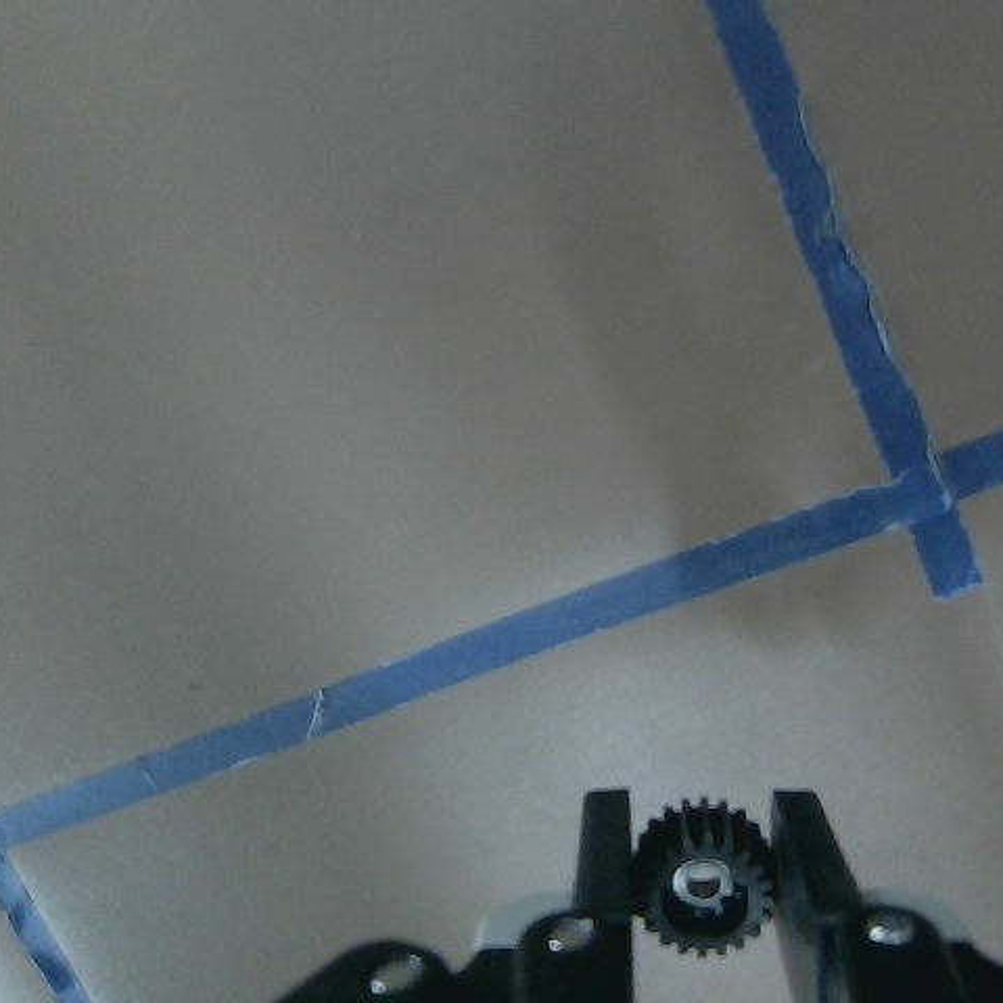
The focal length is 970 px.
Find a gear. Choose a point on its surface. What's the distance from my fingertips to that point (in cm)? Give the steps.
Where the fingertips would meet: at (700, 851), depth ≈ 16.0 cm
Gear: at (701, 876), depth ≈ 14.8 cm
Forward = object depth − fingertip depth = 14.8 − 16.0 = -1.2 cm
Right of the fingertips ≈ -0.1 cm
Down from the fingertips ≈ -0.1 cm
Total distance = √(forward² + right² + down²) = √((-1.2)² + (-0.1)² + (-0.1)²) = 1.2 cm
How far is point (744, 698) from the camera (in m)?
0.201
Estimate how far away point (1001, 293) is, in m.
0.176
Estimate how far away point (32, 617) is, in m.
0.224
